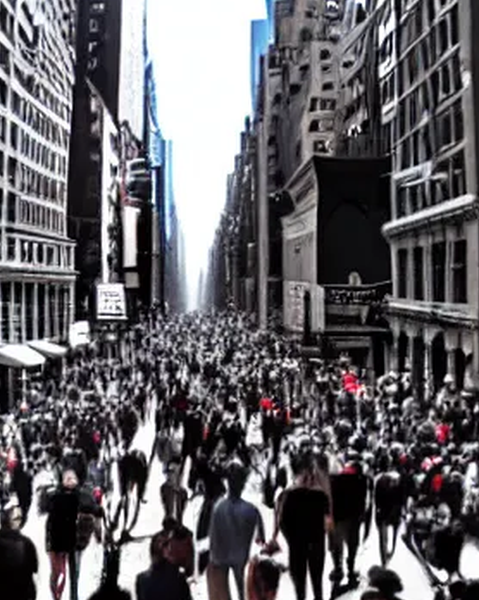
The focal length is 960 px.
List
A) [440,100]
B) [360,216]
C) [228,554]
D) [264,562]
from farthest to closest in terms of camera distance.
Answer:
[360,216]
[440,100]
[228,554]
[264,562]

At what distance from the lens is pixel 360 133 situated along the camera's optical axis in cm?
7999

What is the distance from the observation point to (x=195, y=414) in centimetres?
2086

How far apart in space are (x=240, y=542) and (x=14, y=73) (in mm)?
53517

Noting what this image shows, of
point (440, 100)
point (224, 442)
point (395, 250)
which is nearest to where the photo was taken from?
point (224, 442)

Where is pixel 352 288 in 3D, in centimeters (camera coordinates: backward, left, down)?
(-5657, -663, -65)

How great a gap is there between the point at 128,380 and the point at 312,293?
2505 centimetres

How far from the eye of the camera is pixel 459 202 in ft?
134

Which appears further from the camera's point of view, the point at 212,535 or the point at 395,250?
the point at 395,250

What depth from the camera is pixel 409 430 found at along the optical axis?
23.7 metres

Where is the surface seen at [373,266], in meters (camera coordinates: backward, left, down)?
(-68.61, -9.50, -2.38)

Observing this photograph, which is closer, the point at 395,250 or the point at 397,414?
the point at 397,414

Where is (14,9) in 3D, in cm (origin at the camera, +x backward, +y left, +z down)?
(-5800, 1354, -1747)

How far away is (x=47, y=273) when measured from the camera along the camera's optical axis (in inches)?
2579

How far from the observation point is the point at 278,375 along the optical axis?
4035cm

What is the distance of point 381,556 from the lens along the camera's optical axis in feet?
43.4

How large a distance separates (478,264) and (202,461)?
2537 cm

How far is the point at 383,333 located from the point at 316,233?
14.5 meters

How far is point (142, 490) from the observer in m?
17.4

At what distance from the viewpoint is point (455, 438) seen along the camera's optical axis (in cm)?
2470

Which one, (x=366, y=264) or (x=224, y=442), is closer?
(x=224, y=442)

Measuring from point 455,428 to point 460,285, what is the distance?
52.5ft

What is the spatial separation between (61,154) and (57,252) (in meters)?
8.67
